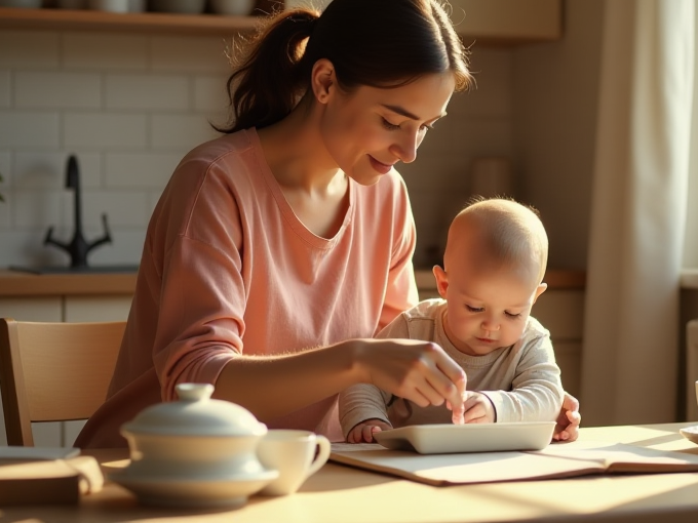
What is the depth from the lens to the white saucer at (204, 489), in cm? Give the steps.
Edge pixels: (109, 476), (276, 479)
True size across the view ≈ 16.2 cm
Apparent size = √((276 - 109)² + (479 - 476)²) = 167 px
Focal length ≈ 1250 px
Depth = focal length · true size / apparent size = 1250 · 16.2 / 167 = 121.3 cm
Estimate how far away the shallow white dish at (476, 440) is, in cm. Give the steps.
Edge pixels: (376, 441), (552, 435)
True size across the view ≈ 21.7 cm
Apparent size = √((552 - 376)² + (441 - 435)²) = 176 px
Depth = focal length · true size / apparent size = 1250 · 21.7 / 176 = 154.1 cm
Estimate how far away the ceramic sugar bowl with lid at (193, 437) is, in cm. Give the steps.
Edge pixels: (110, 476), (277, 476)
True size across the view ≈ 16.2 cm
Apparent size = 277 - 110 = 167 px
Depth = focal length · true size / apparent size = 1250 · 16.2 / 167 = 121.3 cm
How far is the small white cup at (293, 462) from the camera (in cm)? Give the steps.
Edge pixels: (256, 452), (330, 452)
True size across the view ≈ 7.6 cm
Apparent size = 330 - 256 = 74 px
Depth = focal length · true size / apparent size = 1250 · 7.6 / 74 = 128.4 cm
